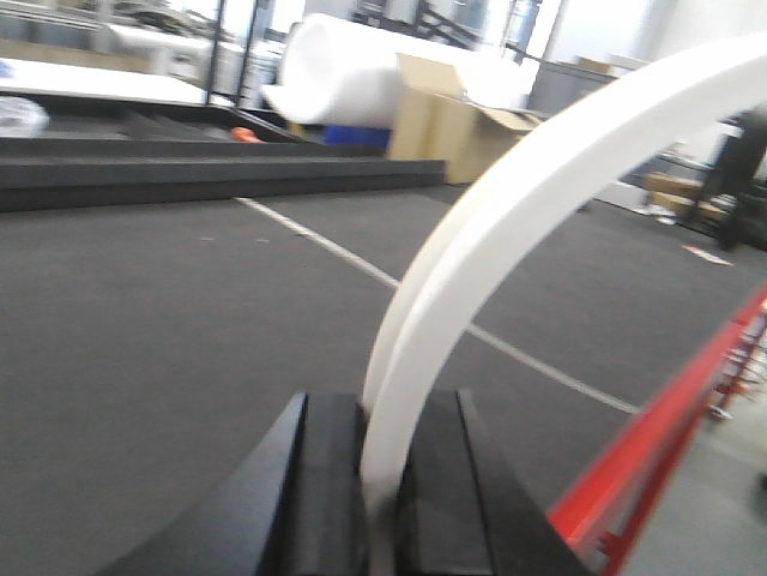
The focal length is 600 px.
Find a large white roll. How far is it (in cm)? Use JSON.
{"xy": [348, 78], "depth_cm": 199.0}
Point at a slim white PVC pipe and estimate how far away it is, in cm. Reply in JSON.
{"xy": [539, 180], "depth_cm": 8.7}
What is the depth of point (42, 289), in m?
0.758
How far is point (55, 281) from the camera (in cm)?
78.5
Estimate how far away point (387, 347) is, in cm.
10.2
